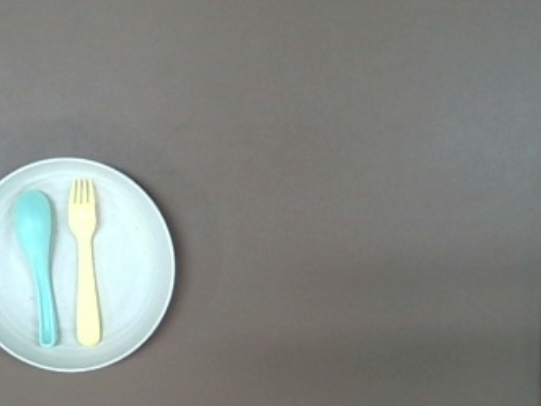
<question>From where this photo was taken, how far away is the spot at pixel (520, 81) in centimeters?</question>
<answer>About 63.3 cm.</answer>
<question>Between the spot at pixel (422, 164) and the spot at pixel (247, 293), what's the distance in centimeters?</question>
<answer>About 20.3 cm.</answer>
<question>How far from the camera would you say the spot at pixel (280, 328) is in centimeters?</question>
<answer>About 60.3 cm.</answer>
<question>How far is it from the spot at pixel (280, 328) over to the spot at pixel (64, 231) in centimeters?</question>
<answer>About 22.4 cm.</answer>
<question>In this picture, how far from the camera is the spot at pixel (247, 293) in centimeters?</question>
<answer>About 60.0 cm.</answer>
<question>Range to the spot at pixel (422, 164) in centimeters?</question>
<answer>About 62.1 cm.</answer>
